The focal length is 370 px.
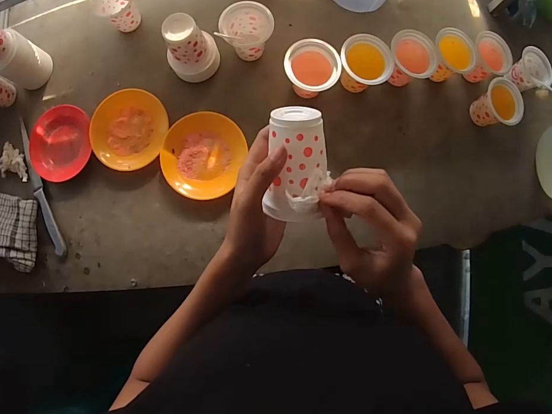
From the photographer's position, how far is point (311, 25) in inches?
20.52

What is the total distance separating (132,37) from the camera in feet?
1.69

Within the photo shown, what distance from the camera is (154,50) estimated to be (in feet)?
1.68

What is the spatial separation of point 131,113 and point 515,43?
0.71 meters

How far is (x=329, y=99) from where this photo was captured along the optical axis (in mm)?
514

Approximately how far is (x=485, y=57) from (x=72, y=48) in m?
0.70

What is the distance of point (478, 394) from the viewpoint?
29.9cm

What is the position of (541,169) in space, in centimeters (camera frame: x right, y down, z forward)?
(47.7, -5.5, 51.7)

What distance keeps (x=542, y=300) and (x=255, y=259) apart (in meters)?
1.10

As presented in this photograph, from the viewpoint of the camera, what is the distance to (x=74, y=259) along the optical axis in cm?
50.5

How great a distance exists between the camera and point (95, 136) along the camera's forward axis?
489 millimetres

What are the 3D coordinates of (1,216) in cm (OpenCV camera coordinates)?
(-43.9, 2.3, 46.6)

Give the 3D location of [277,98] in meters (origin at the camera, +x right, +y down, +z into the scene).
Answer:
(0.004, -0.158, 0.520)

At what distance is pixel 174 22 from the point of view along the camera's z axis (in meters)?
0.40

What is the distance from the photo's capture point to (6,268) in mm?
485
